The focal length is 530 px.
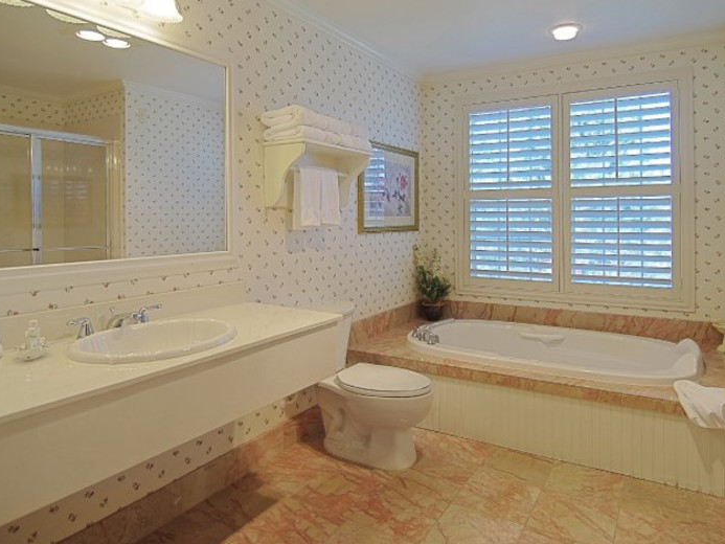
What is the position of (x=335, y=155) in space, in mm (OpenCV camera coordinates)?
(-152, -655, 2972)

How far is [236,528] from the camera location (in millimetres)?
2164

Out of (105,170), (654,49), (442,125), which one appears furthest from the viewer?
(442,125)

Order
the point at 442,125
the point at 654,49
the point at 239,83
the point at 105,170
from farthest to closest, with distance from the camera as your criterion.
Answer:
the point at 442,125 > the point at 654,49 > the point at 239,83 > the point at 105,170

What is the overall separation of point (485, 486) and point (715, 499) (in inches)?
39.4

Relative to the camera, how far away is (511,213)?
3953mm

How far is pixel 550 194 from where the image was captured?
378 cm

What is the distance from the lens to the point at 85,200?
6.30 ft

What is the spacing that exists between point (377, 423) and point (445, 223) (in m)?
2.09

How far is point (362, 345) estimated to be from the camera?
3440 millimetres

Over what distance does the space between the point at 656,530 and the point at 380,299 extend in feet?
6.91

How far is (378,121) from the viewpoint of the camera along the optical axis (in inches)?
144

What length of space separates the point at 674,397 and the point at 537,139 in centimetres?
203

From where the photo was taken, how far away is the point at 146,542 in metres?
2.08

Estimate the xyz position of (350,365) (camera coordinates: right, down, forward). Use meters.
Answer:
(-0.07, 0.59, 3.36)

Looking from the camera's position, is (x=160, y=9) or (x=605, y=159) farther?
(x=605, y=159)

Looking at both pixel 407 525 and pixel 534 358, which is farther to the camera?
pixel 534 358

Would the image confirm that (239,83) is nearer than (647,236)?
Yes

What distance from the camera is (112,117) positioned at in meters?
2.02

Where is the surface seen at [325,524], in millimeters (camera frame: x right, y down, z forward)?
(-152, 1049, 2198)

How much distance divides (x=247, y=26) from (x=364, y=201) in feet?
4.34

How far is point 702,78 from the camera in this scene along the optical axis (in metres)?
3.32

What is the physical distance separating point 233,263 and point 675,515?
7.33 feet
